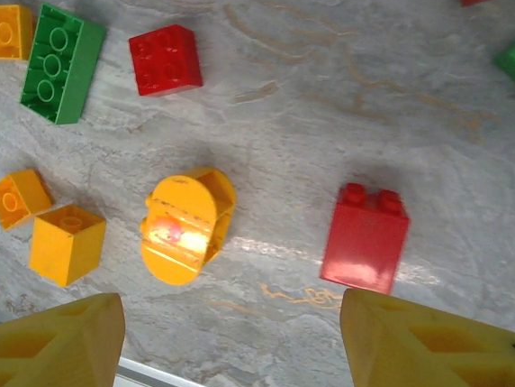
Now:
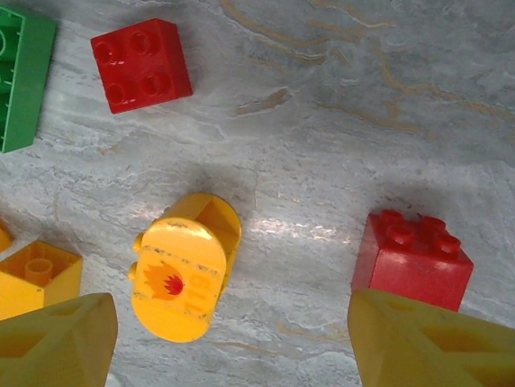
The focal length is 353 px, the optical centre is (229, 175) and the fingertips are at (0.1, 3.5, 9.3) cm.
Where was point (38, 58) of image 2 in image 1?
[89, 54]
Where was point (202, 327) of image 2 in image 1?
[195, 271]
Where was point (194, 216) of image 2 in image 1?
[195, 177]
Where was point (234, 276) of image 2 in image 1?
[228, 240]
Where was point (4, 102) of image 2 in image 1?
[60, 86]
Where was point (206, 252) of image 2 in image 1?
[201, 204]
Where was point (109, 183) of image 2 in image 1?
[133, 157]
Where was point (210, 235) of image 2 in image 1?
[205, 191]
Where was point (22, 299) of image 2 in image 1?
[55, 244]
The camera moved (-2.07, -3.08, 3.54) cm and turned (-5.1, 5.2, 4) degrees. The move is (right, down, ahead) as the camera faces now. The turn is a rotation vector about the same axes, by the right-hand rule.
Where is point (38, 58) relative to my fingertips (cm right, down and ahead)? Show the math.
In image 1: (89, 54)
Lens distortion: small
With the camera's turn undone = (89, 54) rotated by (5.1, -5.2, -4) degrees = (35, 24)
Disparity in y = 24 - 58 = -34 px
Pixels from centre = 24 - 175 = -151 px
Depth = (focal length * move down - pixels from centre * move ahead) / disparity = (353 * (-3.08) - (-151) * 3.54) / (-34) = (-1087.24 - (-534.54)) / (-34) = -552.7 / (-34) = 16.3 cm
Right of the camera = (x - centre x) * depth / focal length = (38 - 229) * 16.3 / 353 = -8.8 cm
Down from the camera = (y - centre y) * depth / focal length = (58 - 175) * 16.3 / 353 = -5.4 cm
From the fingertips = (right, down, depth) - fingertips = (-8.8, -5.4, 16.3) - (0.1, 3.5, 9.3) = (-8.9, -8.9, 7.0) cm
If I closed now, would that point be between the fingertips? no
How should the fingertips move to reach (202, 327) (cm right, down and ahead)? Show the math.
In image 1: (195, 271)
Lens distortion: small
With the camera's turn undone = (195, 271) rotated by (5.1, -5.2, -4) degrees = (169, 242)
Disparity in y = 242 - 327 = -85 px
Pixels from centre = 242 - 175 = 67 px
Depth = (focal length * move down - pixels from centre * move ahead) / disparity = (353 * (-3.08) - 67 * 3.54) / (-85) = (-1087.24 - 237.18) / (-85) = -1324.42 / (-85) = 15.6 cm
Right of the camera = (x - centre x) * depth / focal length = (202 - 229) * 15.6 / 353 = -1.2 cm
Down from the camera = (y - centre y) * depth / focal length = (327 - 175) * 15.6 / 353 = 6.7 cm
From the fingertips = (right, down, depth) - fingertips = (-1.2, 6.7, 15.6) - (0.1, 3.5, 9.3) = (-1.3, 3.2, 6.3) cm
If I closed now, would that point be between the fingertips? no
